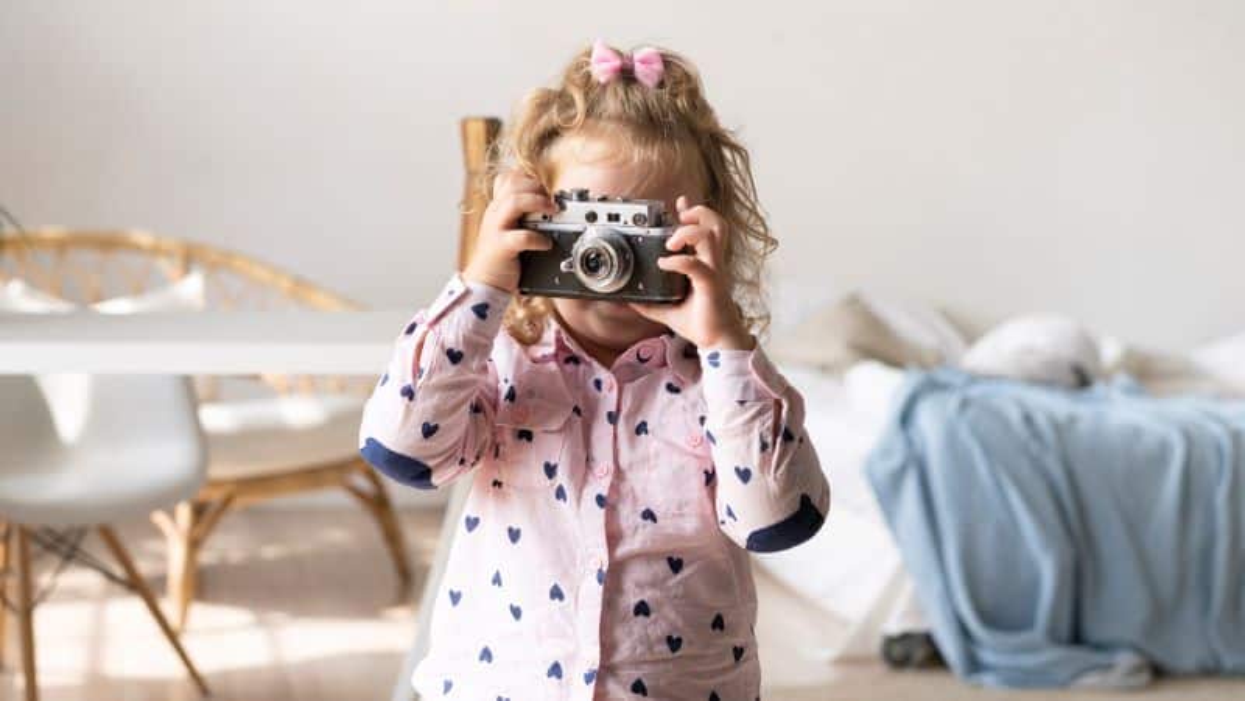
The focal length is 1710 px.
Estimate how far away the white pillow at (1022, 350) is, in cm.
346.7
